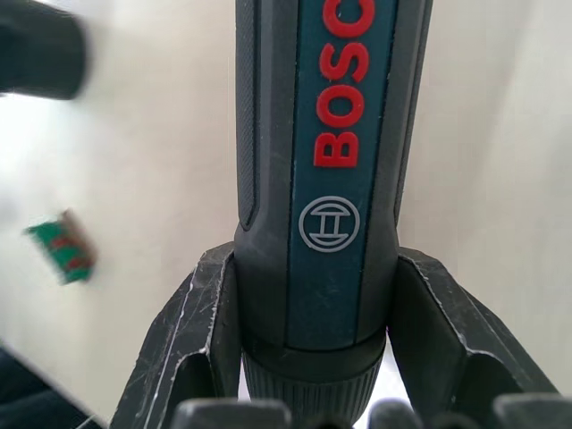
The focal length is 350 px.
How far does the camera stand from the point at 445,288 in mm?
68

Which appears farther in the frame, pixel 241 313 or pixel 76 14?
pixel 76 14

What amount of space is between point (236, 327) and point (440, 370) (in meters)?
0.04

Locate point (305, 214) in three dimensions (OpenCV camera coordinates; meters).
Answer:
(0.004, 0.001, 0.065)

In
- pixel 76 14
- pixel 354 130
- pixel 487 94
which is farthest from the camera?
pixel 76 14

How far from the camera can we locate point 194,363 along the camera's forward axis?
0.189 ft

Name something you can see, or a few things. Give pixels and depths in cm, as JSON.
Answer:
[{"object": "screwdriver", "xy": [331, 135], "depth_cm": 6.1}]

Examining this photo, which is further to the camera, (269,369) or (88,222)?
(88,222)

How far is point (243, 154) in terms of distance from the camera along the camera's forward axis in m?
0.07

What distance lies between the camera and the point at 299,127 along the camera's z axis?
2.38 inches

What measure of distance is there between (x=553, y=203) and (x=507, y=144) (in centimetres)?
2.1

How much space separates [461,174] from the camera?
0.11m

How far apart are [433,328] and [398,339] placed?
0.064 feet

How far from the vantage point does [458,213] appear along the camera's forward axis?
0.11 m

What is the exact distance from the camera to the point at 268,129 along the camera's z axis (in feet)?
0.20

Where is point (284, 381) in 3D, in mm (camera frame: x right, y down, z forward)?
(0, 38, 79)

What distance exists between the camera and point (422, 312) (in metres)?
0.07

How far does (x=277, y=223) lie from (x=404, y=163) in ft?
0.09
